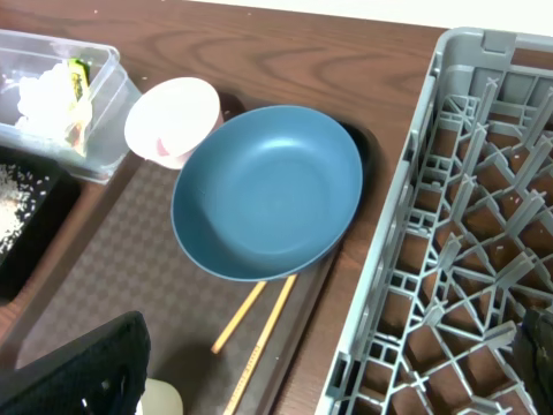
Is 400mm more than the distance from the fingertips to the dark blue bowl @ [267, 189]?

Yes.

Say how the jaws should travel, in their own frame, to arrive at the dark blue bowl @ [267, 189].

Left 69mm, down 90mm and forward 326mm.

